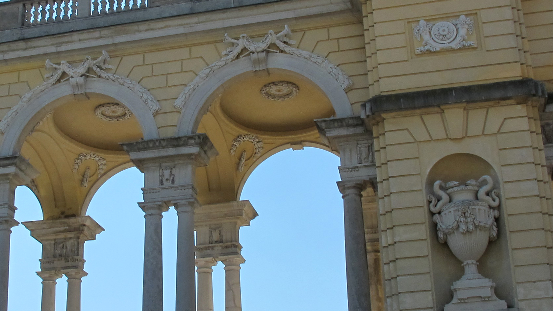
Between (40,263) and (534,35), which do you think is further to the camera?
(40,263)

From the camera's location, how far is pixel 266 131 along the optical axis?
87.0 ft

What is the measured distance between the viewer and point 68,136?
2676 centimetres

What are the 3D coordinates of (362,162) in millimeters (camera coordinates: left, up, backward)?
(-1629, -136, -20533)

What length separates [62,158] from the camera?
2693 cm

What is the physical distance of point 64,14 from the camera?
2353cm

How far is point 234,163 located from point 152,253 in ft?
19.8

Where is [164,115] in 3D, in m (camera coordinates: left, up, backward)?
(2.30, 0.82, -21.71)

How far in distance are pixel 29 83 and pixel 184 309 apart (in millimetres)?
6306

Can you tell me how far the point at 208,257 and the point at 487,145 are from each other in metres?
9.12

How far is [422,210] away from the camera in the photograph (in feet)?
62.5

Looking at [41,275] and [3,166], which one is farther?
[41,275]

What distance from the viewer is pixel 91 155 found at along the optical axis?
27.4 meters

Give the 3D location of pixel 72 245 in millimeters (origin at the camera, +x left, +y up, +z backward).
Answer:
(5285, -2343, -27151)

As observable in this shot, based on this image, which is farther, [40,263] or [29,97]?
[40,263]

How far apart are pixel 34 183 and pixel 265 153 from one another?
6.02 metres

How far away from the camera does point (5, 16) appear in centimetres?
2369

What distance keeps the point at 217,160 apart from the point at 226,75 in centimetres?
505

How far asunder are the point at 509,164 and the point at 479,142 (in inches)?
25.3

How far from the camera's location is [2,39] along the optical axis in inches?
909

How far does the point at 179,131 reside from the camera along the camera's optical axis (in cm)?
2143
